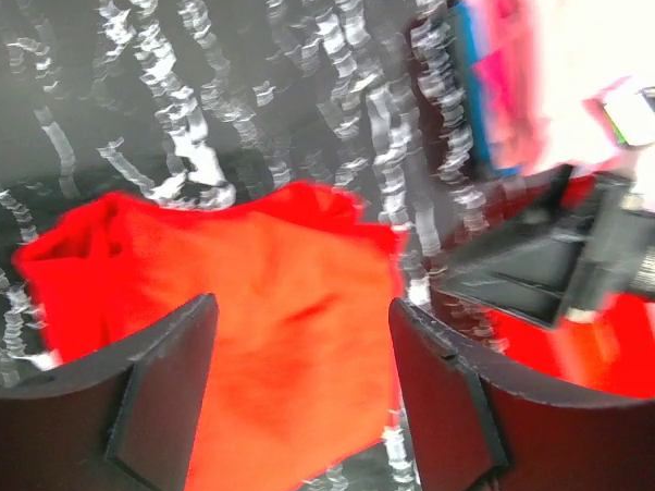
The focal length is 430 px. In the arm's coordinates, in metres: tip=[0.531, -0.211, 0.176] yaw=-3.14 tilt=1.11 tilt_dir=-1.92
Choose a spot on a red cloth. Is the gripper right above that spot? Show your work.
Red cloth: at (303, 278)
Spot straight below the gripper: (160, 308)
Offset right in the picture ~ 0.086 m
Offset up in the picture ~ 0.024 m
Picture right, in the arm's axes = (cos(yaw), sin(yaw)) = (cos(-3.14), sin(-3.14)) = (-1.000, -0.002)
Picture up, in the arm's axes = (-sin(yaw), cos(yaw)) = (0.002, -1.000)
Move = offset right * picture right + offset up * picture up = 0.086 * (-1.000, -0.002) + 0.024 * (0.002, -1.000) = (-0.086, -0.024) m
Target = tip + move = (0.531, -0.211) + (-0.086, -0.024) = (0.445, -0.235) m
Distance to move = sqrt((-0.086)**2 + (-0.024)**2) = 0.089 m
Lined up (within 0.02 m)? 0.089 >= 0.02, so no
